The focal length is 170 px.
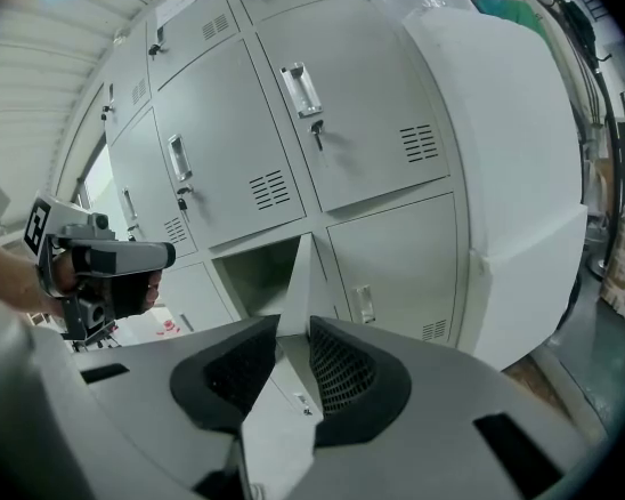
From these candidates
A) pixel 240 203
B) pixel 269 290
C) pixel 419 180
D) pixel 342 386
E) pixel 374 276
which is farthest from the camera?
pixel 269 290

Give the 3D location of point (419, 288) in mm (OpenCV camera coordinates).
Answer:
(236, 86, 356)

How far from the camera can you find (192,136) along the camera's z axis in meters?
0.272

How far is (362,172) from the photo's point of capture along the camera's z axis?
27.5cm

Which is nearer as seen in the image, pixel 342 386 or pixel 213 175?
pixel 342 386

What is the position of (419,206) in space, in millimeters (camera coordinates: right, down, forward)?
(201, -79, 296)

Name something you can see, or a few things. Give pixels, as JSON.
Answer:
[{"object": "door", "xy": [294, 277]}]

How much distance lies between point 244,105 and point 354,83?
20.7cm

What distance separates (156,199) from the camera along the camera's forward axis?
0.345 m

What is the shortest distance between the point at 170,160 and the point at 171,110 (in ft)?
0.415

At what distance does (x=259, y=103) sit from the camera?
25.1cm

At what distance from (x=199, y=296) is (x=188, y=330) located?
208 millimetres

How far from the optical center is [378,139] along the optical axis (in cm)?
25.5

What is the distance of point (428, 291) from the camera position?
35.6 centimetres

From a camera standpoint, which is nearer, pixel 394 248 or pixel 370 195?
pixel 370 195

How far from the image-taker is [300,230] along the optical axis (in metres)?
0.336

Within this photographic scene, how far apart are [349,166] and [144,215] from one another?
0.568 m

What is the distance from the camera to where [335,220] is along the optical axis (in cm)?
32.4
